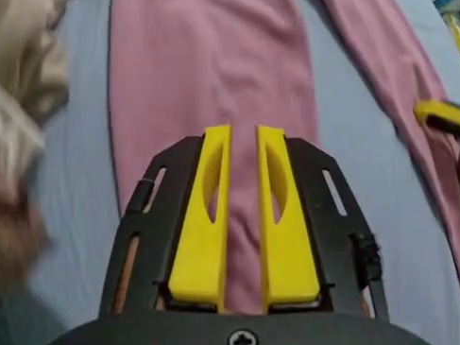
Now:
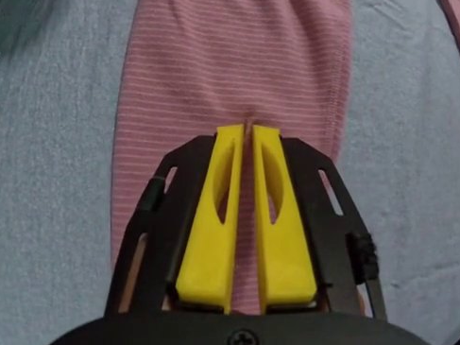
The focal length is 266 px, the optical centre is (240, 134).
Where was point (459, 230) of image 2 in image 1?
[434, 335]
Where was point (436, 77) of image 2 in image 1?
[405, 239]
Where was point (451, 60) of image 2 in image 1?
[417, 205]
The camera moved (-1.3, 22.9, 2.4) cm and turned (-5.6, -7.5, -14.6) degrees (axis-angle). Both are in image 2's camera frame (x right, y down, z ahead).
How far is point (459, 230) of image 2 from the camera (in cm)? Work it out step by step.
Match in image 1: (434, 335)
Lens distortion: too large to triangulate
Depth ≈ 23.6 cm
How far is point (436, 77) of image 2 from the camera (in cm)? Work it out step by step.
Match in image 1: (405, 239)
Lens distortion: too large to triangulate
Depth ≈ 25.7 cm
